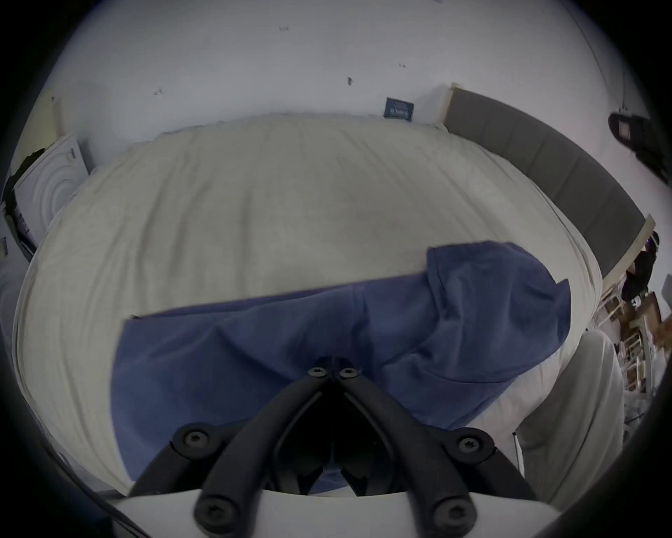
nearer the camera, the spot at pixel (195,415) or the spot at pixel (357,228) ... the spot at pixel (195,415)
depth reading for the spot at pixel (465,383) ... 127 mm
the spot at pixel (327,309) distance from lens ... 152 mm
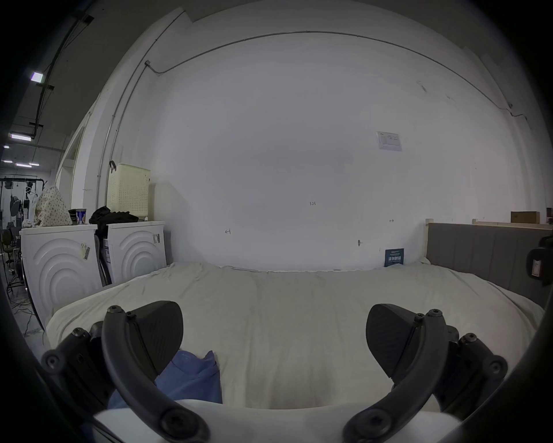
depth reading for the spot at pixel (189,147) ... 711 mm
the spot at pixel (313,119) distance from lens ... 648 mm
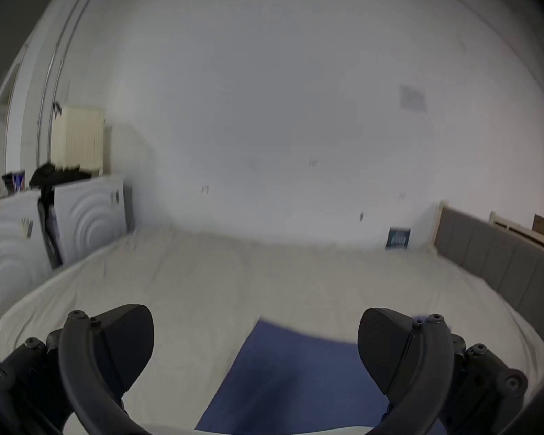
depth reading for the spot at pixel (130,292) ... 358 mm
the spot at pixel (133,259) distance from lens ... 452 mm
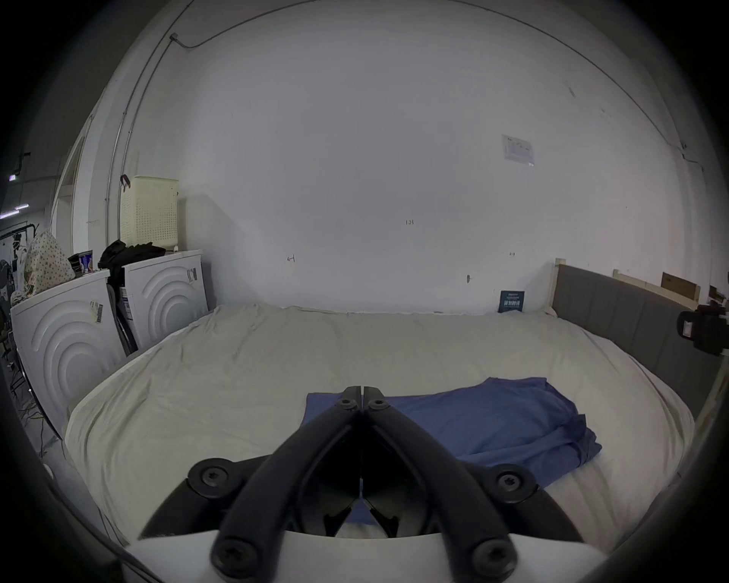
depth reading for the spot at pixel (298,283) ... 999 mm
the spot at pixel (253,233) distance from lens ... 937 mm
